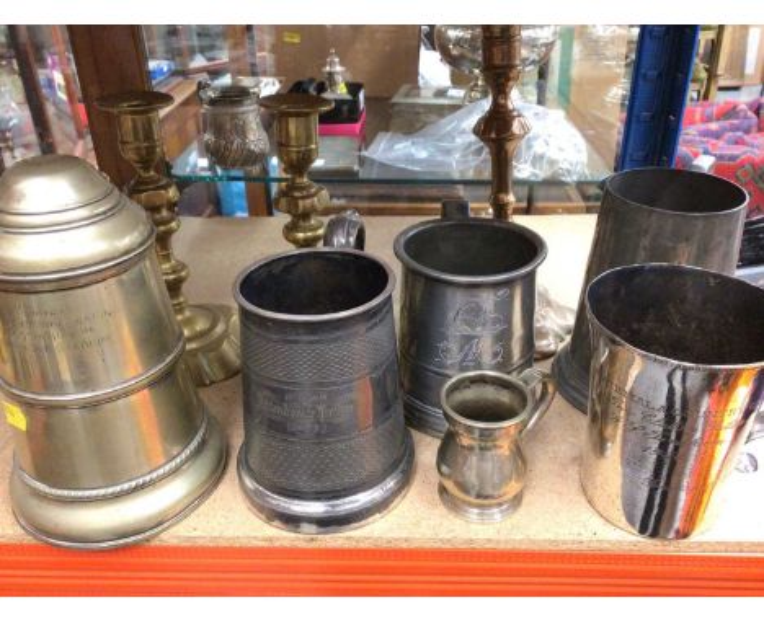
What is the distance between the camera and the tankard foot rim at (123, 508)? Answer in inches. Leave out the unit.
20.8

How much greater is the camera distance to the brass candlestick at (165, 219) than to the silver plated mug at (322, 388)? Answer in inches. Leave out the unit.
3.8

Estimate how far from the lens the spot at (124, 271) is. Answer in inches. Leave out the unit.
19.5

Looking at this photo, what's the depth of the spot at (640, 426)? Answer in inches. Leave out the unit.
19.6

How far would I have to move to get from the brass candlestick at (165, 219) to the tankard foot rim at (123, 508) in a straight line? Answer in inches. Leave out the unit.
6.5

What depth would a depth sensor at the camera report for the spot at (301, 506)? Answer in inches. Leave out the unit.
21.0

